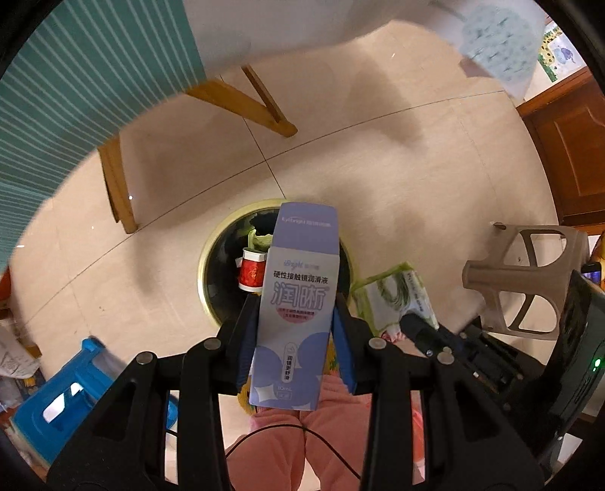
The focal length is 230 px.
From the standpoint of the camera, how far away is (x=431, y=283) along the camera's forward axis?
1.977 ft

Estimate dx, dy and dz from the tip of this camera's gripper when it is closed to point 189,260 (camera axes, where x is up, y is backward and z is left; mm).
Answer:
(-16, -423, 285)

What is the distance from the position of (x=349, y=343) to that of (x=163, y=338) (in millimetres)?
654

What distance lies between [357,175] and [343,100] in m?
0.250

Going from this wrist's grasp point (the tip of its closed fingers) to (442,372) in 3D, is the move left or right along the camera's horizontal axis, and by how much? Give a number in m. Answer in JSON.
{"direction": "right", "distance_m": 0.042}

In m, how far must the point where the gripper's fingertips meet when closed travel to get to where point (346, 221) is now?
0.478

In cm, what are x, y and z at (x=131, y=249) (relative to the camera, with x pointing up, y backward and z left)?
(-2.5, -53.8, 47.9)

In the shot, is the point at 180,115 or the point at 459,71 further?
the point at 459,71

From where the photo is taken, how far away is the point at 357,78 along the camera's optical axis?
2.017 feet

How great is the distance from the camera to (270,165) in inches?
22.65

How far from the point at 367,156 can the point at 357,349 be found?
0.617m

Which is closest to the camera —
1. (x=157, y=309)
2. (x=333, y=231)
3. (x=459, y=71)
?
(x=333, y=231)

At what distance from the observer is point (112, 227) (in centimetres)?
53.6

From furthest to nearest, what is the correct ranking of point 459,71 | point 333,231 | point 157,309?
point 459,71, point 157,309, point 333,231

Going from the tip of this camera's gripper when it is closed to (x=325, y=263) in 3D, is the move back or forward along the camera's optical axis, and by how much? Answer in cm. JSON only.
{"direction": "back", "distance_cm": 2.6}

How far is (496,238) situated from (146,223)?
116.5 cm

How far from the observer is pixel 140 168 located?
54.8 centimetres

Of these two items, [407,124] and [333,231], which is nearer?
[333,231]

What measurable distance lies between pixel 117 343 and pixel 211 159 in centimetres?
64.5

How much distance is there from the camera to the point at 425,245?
604mm

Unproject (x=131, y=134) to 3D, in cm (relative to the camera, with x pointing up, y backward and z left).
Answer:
(34.1, -54.7, 54.2)

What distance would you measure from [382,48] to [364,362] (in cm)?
102.5

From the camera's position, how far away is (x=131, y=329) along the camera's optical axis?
52.4 cm

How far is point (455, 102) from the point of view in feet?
2.152

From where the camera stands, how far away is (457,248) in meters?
0.618

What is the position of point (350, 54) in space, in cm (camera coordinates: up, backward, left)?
(66.0, -62.0, -17.9)

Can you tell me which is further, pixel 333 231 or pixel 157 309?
pixel 157 309
